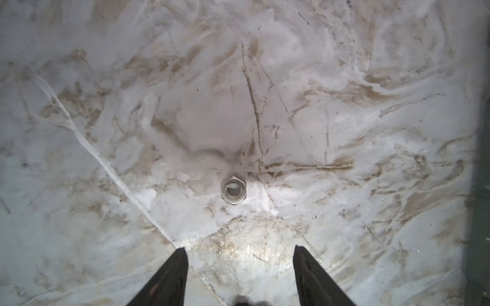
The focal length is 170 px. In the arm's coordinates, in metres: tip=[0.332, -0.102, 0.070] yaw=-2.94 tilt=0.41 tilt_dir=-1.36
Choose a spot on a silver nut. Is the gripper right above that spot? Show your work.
Silver nut: pixel (234, 191)
Where the gripper would land: (240, 215)
Offset right in the image ≈ -0.006 m
Offset up in the image ≈ 0.021 m
Image right, in the arm's axes = (cos(yaw), sin(yaw)) = (cos(-2.94), sin(-2.94)) = (-0.980, -0.200)
Image up, in the arm's axes = (-sin(yaw), cos(yaw)) = (0.200, -0.980)
Move = offset right × image right + offset up × image up = -0.006 × (-0.980, -0.200) + 0.021 × (0.200, -0.980) = (0.010, -0.019) m
Goal = tip + move = (0.332, -0.102) + (0.010, -0.019) = (0.342, -0.121) m
Distance to move = √(0.010² + (-0.019)²) = 0.021 m
Lined up (within 0.02 m)? 0.021 ≥ 0.02, so no
